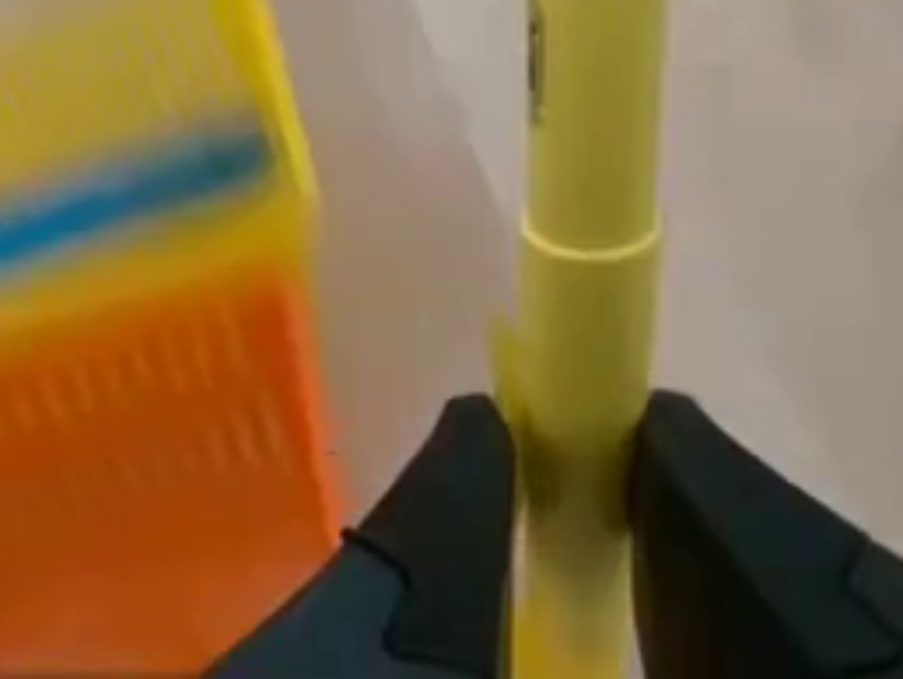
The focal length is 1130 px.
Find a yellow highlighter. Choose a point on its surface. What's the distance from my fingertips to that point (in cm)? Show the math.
Where the fingertips would meet: at (566, 442), depth ~ 10.9 cm
Yellow highlighter: at (572, 222), depth ~ 9.2 cm
Forward = object depth - fingertip depth = 9.2 - 10.9 = -1.7 cm
Right of the fingertips ~ -0.1 cm
Down from the fingertips ~ -2.1 cm
Total distance = sqrt(forward**2 + right**2 + down**2) = sqrt((-1.7)**2 + (-0.1)**2 + (-2.1)**2) = 2.7 cm
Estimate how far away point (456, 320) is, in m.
0.296
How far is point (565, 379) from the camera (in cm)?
9.9
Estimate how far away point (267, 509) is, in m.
0.269
